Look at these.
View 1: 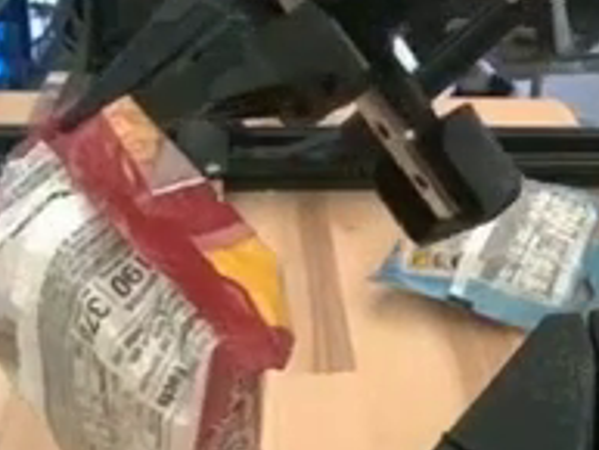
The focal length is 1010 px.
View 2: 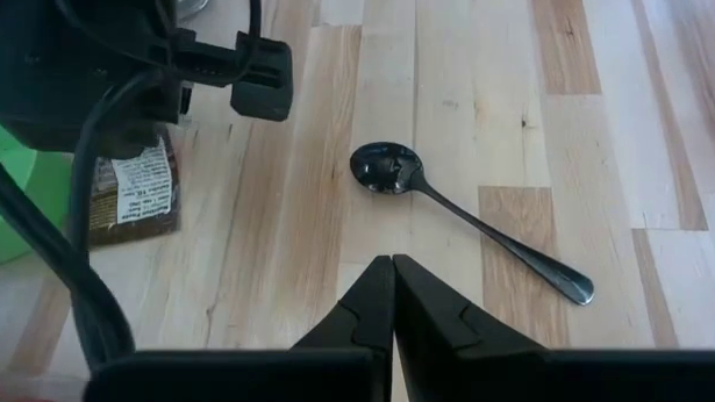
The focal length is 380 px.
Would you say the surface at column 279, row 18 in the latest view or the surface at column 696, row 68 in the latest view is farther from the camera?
the surface at column 279, row 18 in the latest view

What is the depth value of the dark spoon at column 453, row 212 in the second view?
approximately 23.6 cm

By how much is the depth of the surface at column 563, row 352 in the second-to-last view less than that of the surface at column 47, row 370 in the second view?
14.1 cm

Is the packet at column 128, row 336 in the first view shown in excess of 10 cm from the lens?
yes

